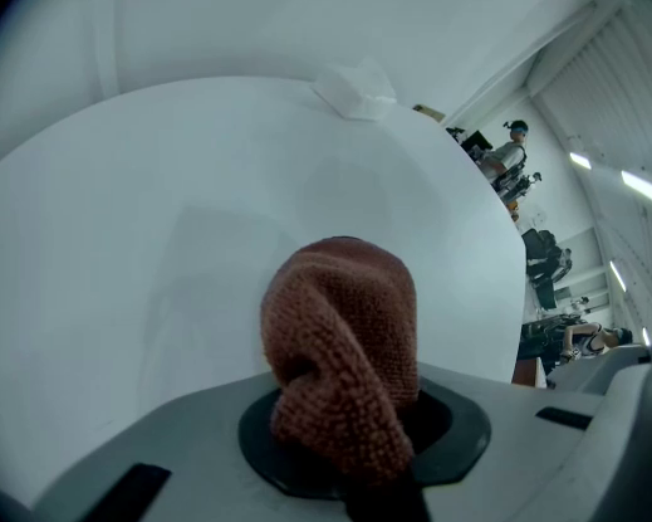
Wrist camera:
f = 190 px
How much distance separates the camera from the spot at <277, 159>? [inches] 6.6 inches
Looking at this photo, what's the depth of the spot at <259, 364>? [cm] 10.4 centimeters
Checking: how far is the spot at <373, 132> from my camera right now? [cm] 26.5 centimeters
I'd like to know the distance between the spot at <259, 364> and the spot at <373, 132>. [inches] 13.1 inches
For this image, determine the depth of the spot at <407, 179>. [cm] 24.5 centimeters
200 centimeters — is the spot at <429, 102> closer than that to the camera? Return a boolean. True
